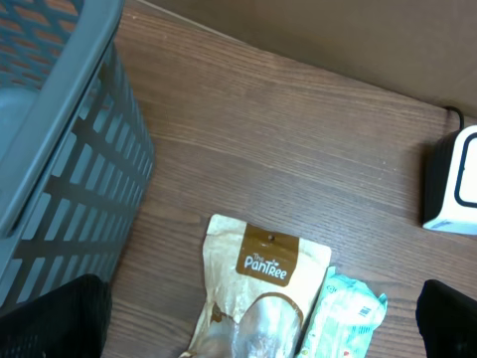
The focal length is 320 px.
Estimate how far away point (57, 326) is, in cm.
7.5
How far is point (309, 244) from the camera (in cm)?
40.6
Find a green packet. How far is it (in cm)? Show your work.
Location: (350, 311)
Endpoints: (313, 311), (372, 332)
Span in the image = √((372 - 313)² + (332 - 311)²) = 63 px
True span ≈ 7.4 cm
Distance = focal length · true span / span in the image = 320 · 7.4 / 63 = 37.6 cm
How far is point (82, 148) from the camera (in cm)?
20.7
